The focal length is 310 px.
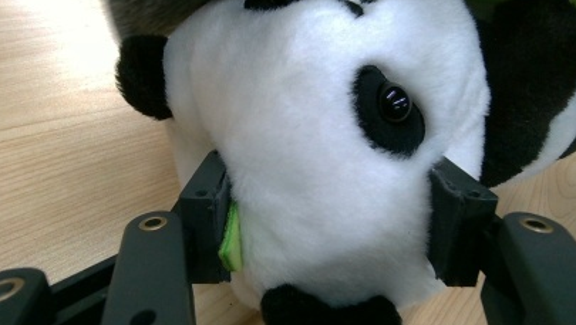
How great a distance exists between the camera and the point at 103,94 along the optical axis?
0.561 feet

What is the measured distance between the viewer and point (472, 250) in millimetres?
72

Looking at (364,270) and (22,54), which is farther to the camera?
(22,54)

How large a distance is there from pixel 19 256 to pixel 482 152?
0.177m

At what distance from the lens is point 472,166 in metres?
0.109

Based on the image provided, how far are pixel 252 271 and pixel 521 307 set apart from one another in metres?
0.059

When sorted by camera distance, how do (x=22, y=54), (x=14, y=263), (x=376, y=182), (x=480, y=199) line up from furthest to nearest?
(x=22, y=54)
(x=14, y=263)
(x=376, y=182)
(x=480, y=199)

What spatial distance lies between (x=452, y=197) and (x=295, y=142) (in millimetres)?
41

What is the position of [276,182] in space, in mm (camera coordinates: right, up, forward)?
(-3, -6, 89)

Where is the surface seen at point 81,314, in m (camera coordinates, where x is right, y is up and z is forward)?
(-0.041, -0.030, 0.060)

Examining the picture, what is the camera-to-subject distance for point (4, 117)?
147 mm

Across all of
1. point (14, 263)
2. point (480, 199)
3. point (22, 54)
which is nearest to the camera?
point (480, 199)

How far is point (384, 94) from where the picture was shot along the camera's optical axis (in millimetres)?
87

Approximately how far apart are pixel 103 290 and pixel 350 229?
2.45 inches

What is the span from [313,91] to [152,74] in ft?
0.215

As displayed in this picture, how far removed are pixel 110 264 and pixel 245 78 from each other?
0.059 metres

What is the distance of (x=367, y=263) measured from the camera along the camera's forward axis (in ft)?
0.290

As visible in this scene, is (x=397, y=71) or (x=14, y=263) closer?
(x=397, y=71)

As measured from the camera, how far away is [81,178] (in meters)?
0.140

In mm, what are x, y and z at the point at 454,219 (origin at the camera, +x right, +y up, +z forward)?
(38, -13, 71)

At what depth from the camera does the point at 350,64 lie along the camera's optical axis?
8.5 cm

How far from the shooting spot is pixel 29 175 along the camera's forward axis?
135mm

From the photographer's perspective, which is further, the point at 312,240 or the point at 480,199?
the point at 312,240
